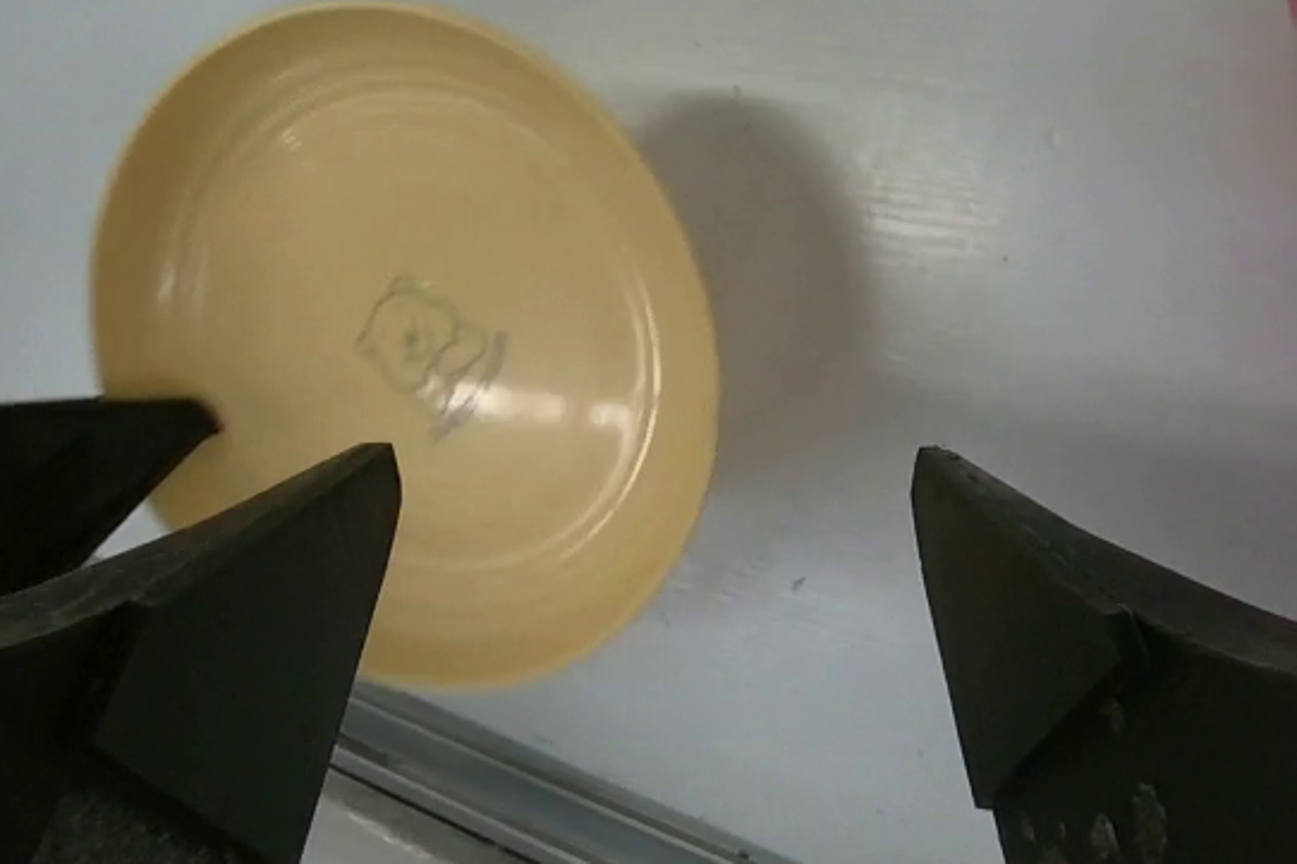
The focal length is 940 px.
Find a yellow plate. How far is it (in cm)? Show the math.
Location: (381, 230)
Edge pixels: (142, 126), (683, 541)
Size in the image = sqrt((683 - 142)**2 + (541 - 126)**2) = 682 px
True size ~ 19.6 cm
Distance from the camera = focal length * true size / size in the image = 940 * 19.6 / 682 = 27.0 cm
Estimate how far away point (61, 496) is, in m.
0.270
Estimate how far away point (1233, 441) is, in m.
0.285
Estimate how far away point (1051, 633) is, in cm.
9.2
